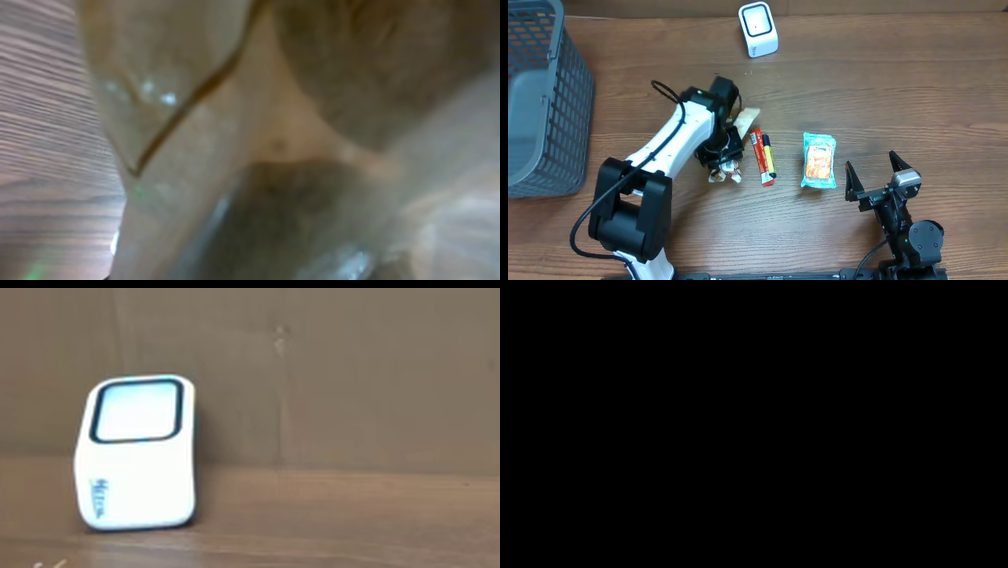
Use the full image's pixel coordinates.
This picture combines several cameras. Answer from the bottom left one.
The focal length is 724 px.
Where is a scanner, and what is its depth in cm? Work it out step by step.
Location: (138, 453)
Edge pixels: (73, 455), (193, 451)
Span in the image = sqrt((193 - 73)**2 + (455 - 451)**2) = 120 px
True span ~ 9.1 cm
Distance from the camera = focal length * true span / span in the image = 724 * 9.1 / 120 = 54.9 cm
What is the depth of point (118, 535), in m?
0.554
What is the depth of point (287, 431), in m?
0.648
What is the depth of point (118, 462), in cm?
53.9
